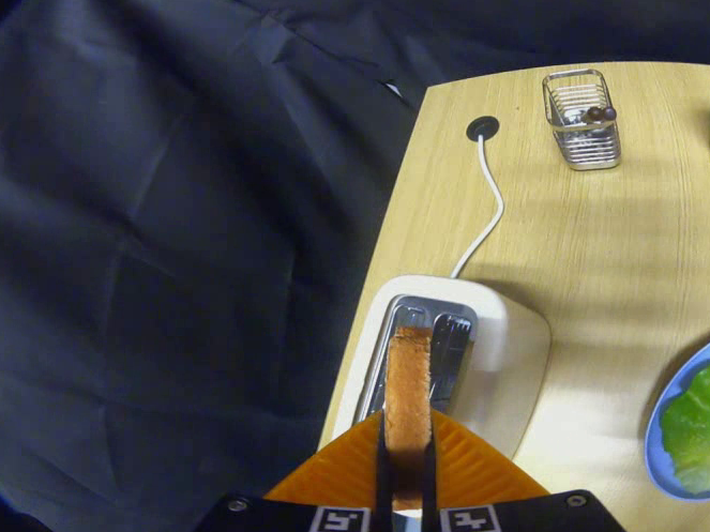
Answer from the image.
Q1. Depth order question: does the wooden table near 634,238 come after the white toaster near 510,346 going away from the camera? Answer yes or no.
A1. yes

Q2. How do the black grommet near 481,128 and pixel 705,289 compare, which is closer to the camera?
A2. pixel 705,289

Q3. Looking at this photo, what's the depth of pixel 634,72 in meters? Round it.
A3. approx. 0.32 m

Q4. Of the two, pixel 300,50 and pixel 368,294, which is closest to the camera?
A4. pixel 368,294

